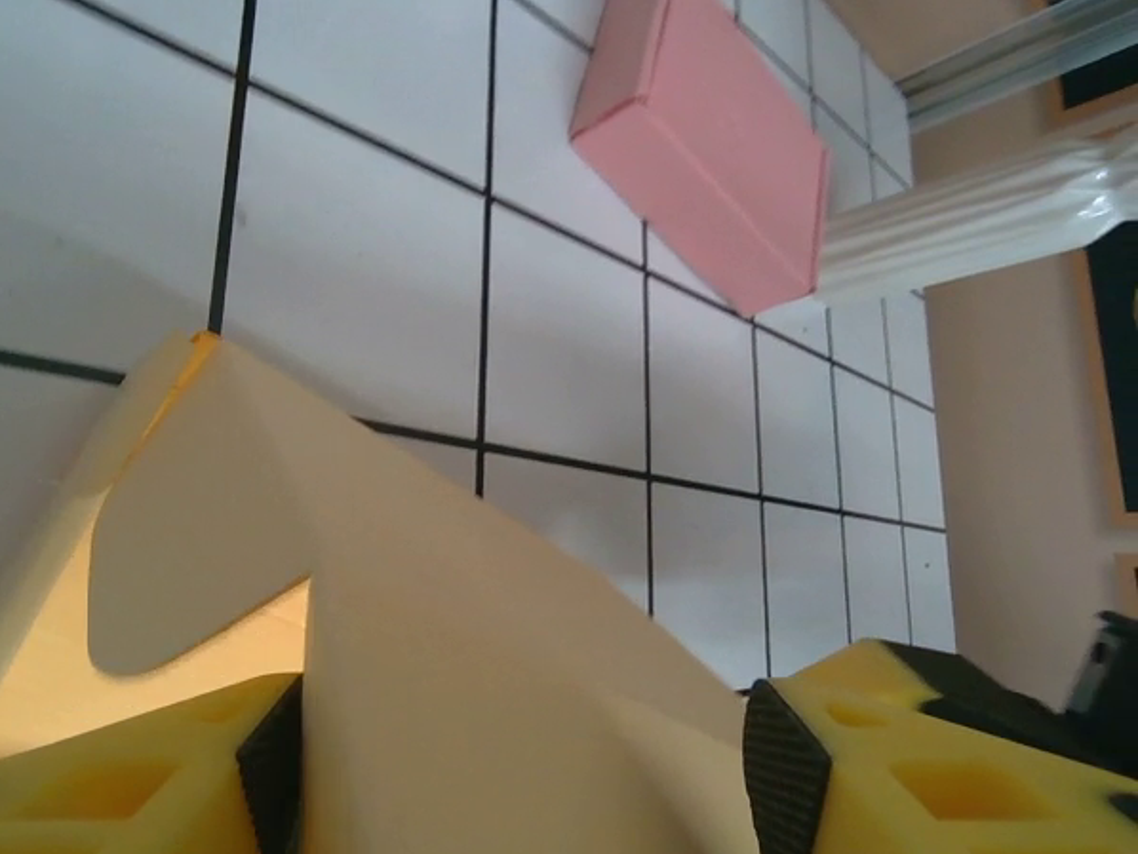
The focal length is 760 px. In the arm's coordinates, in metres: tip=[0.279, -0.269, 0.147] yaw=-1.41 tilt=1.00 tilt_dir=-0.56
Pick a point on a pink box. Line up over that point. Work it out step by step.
Pink box: at (687, 124)
Spot straight below the gripper: (142, 656)
Gap right in the image: about 0.184 m
Gap up in the image: about 0.218 m
Image right, in the arm's axes = (cos(yaw), sin(yaw)) = (cos(-1.41), sin(-1.41)) = (0.160, -0.987)
Image up, in the arm's axes = (-sin(yaw), cos(yaw)) = (0.987, 0.160)
Move = gap right * image right + gap up * image up = 0.184 * (0.160, -0.987) + 0.218 * (0.987, 0.160) = (0.245, -0.147) m
New position = tip + move = (0.279, -0.269) + (0.245, -0.147) = (0.524, -0.416) m
Length of the move = sqrt(0.245^2 + (-0.147)^2) = 0.286 m
Lined up before the move (within 0.02 m)? 0.286 >= 0.02, so no
